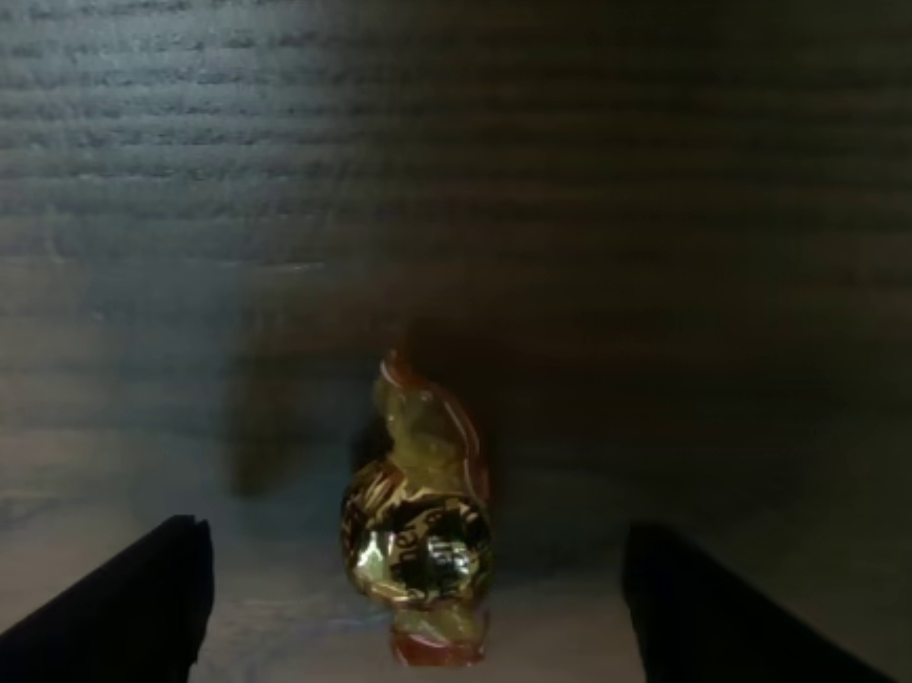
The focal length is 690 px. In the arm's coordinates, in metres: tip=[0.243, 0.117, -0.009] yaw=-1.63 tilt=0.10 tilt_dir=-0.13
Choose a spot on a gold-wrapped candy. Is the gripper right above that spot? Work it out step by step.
Gold-wrapped candy: pixel (419, 522)
Spot straight below the gripper: (429, 522)
Gap right in the image ~ -0.001 m
Gap up in the image ~ 0.005 m
Image right, in the arm's axes = (cos(yaw), sin(yaw)) = (cos(-1.63), sin(-1.63)) = (-0.059, -0.998)
Image up, in the arm's axes = (-sin(yaw), cos(yaw)) = (0.998, -0.059)
Move = gap right * image right + gap up * image up = -0.001 * (-0.059, -0.998) + 0.005 * (0.998, -0.059) = (0.005, 0.001) m
Goal = tip + move = (0.243, 0.117) + (0.005, 0.001) = (0.248, 0.118) m
Distance to move = sqrt(0.005**2 + 0.001**2) = 0.005 m
Lined up (within 0.02 m)? 0.005 < 0.02, so yes
